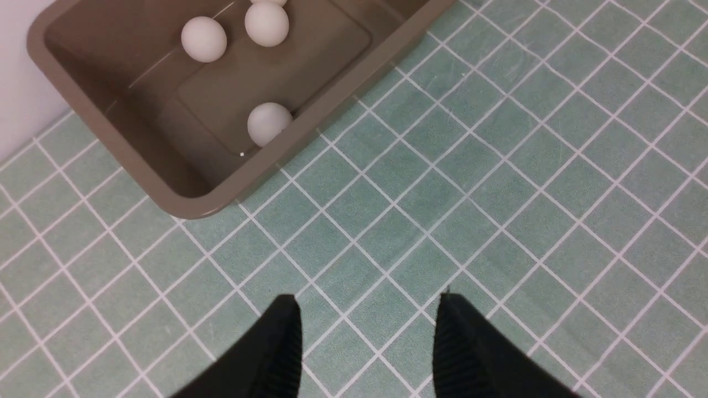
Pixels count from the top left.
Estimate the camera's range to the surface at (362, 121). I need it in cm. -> 44.6
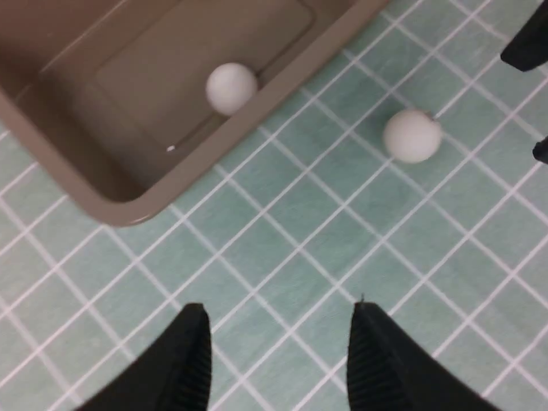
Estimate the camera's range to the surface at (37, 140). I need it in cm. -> 31.5
